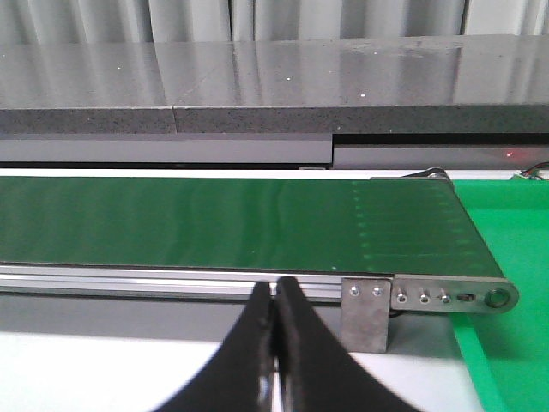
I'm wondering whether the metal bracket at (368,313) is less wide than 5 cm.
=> yep
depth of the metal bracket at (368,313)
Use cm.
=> 30.5
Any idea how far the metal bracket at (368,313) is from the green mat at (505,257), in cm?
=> 19.5
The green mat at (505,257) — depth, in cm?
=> 41.6
